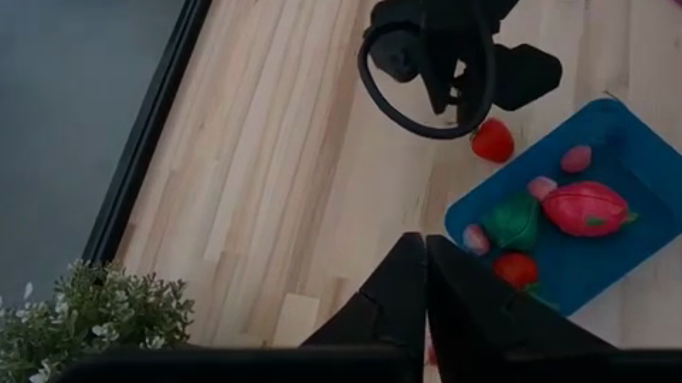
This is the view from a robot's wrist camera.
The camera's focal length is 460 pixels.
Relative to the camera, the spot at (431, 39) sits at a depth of 33.0cm.
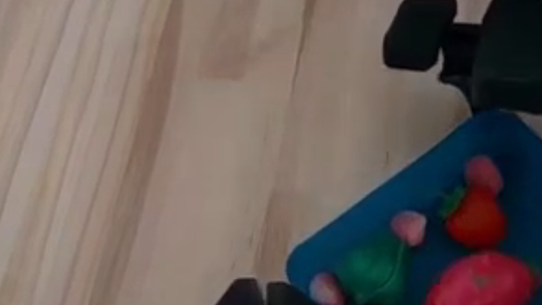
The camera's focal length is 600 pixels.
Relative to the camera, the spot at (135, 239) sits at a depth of 50.2cm.
